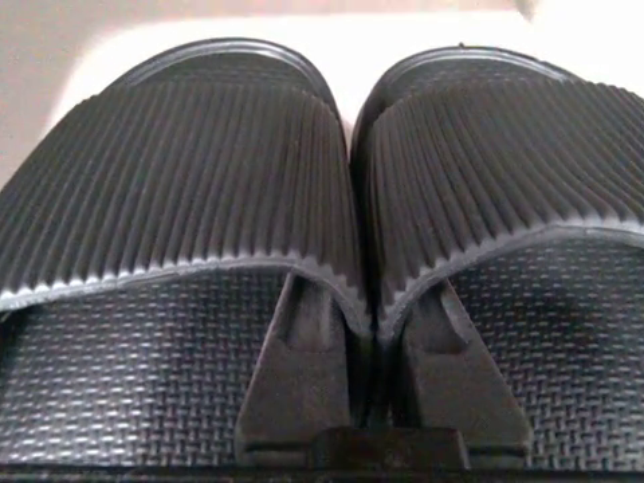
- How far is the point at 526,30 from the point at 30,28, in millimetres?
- Close to 310 mm.
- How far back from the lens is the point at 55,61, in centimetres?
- Approximately 26.2 cm.
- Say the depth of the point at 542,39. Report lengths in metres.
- It's 0.294 m away.
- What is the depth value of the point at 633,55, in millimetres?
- The point at 633,55 sits about 301 mm away.
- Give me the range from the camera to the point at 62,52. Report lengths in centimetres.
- Roughly 26.2 cm from the viewpoint.
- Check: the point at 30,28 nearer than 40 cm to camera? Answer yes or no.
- Yes.
